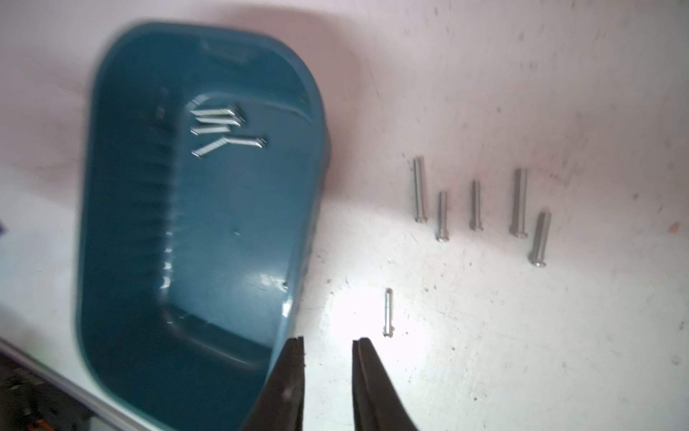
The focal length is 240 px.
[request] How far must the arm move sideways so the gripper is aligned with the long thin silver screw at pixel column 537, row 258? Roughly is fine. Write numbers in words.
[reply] Right by five inches
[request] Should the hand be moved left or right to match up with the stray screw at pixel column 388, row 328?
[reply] Right
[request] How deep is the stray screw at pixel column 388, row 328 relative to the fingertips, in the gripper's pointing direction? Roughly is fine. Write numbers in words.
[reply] Three inches
